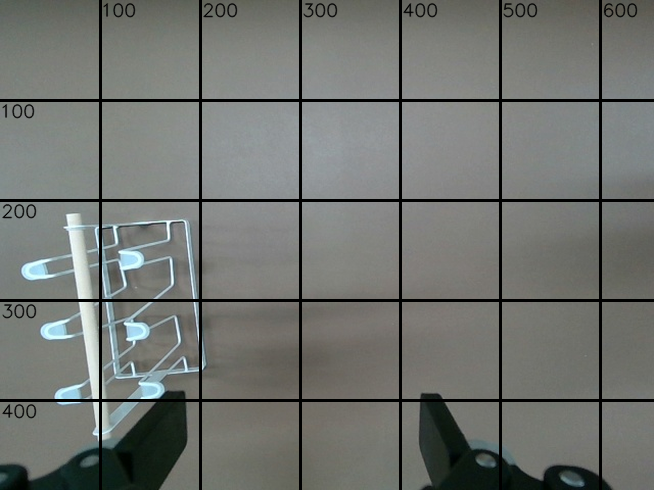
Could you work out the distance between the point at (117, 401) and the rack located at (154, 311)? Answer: 14.8 centimetres
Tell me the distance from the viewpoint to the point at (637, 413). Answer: 63.0 centimetres
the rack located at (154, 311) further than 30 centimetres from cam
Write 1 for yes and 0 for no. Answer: 1
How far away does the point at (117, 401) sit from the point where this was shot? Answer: 59.2 centimetres
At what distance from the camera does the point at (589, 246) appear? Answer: 59.8 centimetres
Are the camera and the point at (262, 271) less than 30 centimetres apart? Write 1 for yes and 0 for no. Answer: 0
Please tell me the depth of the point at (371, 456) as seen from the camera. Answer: 62.2 centimetres
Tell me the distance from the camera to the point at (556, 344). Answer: 61.3 centimetres
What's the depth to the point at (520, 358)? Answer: 61.3 centimetres
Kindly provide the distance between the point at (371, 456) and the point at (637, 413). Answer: 43.3 centimetres
